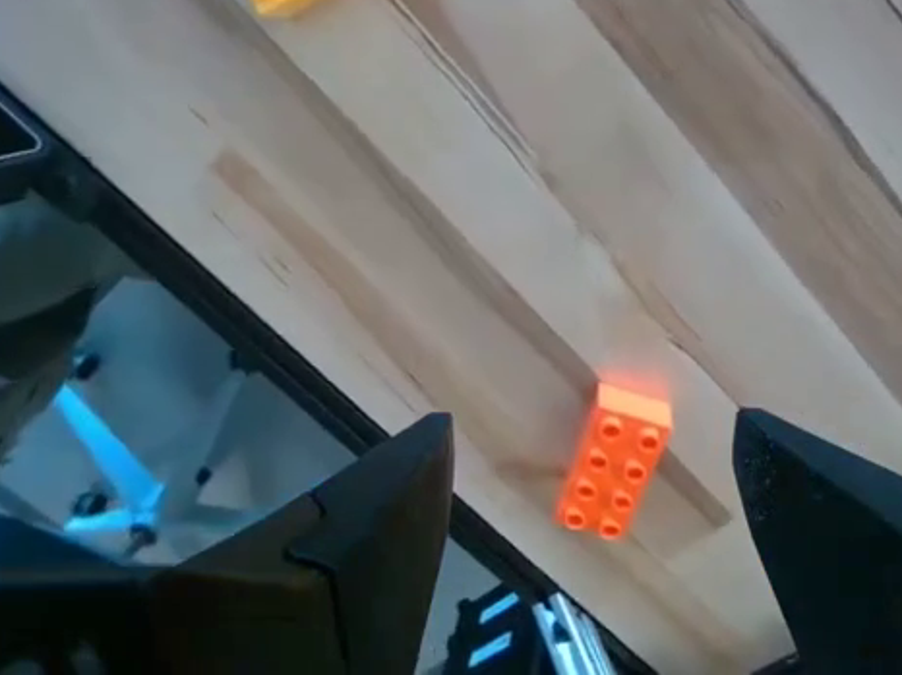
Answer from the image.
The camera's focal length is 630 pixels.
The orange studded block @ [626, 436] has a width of 3 centimeters.
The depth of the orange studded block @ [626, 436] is 26 centimeters.
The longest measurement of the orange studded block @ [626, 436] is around 6 centimeters.
